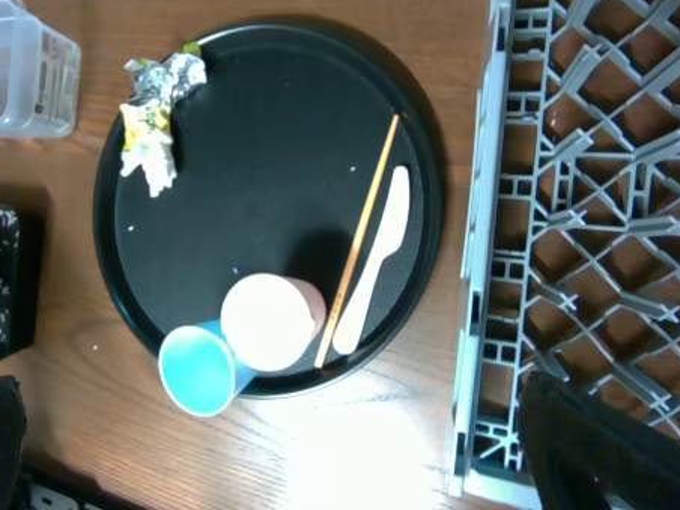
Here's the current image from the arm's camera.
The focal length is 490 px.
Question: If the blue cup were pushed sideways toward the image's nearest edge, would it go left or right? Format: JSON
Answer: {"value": "left"}

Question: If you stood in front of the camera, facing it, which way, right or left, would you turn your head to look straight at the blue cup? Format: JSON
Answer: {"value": "right"}

